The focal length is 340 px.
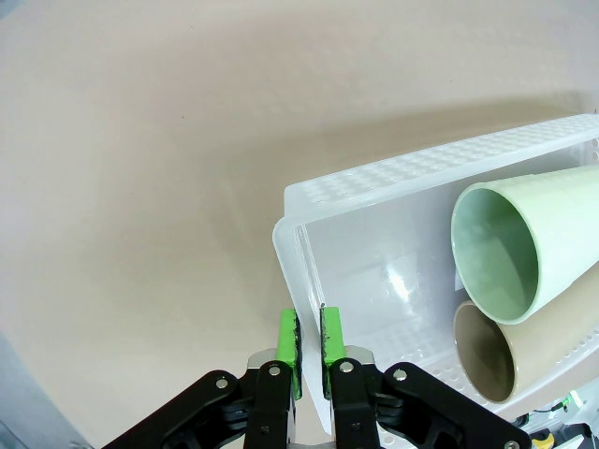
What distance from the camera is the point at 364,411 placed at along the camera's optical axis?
0.079 metres

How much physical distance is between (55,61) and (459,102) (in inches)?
11.74

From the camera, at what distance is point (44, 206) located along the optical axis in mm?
230

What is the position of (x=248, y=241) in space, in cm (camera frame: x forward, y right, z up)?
(24.5, -3.7, -0.9)

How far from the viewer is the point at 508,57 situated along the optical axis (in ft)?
0.629

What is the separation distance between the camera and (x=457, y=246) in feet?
0.683

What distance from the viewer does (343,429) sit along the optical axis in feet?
0.239

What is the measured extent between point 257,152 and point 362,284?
0.398 ft

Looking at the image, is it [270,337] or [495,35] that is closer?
[495,35]

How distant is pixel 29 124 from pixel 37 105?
19 mm

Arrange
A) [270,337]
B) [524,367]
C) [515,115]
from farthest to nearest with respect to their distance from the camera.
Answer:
[270,337] → [515,115] → [524,367]

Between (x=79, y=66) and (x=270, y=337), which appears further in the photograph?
(x=270, y=337)

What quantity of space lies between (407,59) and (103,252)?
0.271 metres

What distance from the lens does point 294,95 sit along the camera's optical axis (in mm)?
206

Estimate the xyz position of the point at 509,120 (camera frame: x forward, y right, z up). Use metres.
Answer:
(0.210, 0.157, 0.082)

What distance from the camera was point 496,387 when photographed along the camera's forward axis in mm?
199

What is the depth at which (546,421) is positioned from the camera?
63.1 cm

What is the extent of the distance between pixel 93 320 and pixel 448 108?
0.353 metres

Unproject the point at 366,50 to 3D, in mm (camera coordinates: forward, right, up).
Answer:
(194, 43, 115)

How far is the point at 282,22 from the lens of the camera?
186 millimetres

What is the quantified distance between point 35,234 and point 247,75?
233mm

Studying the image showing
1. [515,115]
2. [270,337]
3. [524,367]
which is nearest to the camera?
[524,367]

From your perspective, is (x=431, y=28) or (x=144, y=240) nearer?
(x=431, y=28)
